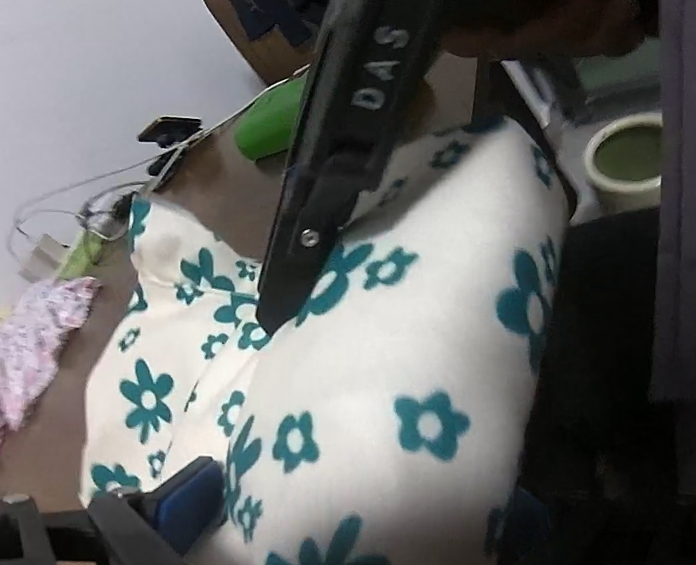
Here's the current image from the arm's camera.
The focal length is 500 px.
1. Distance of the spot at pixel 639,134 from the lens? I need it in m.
0.789
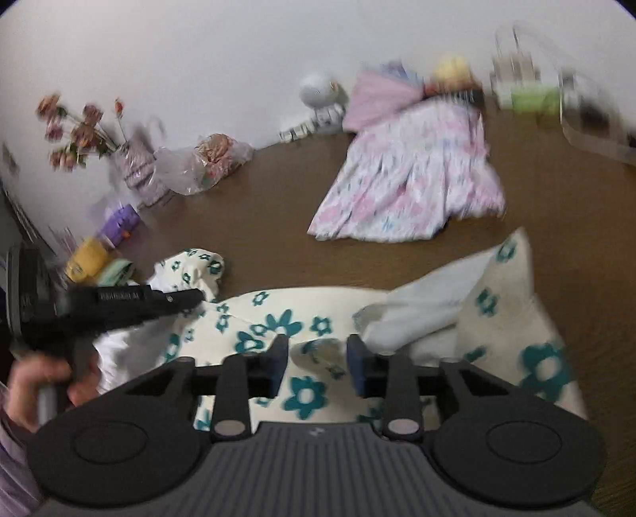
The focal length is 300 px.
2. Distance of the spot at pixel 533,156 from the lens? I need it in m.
0.242
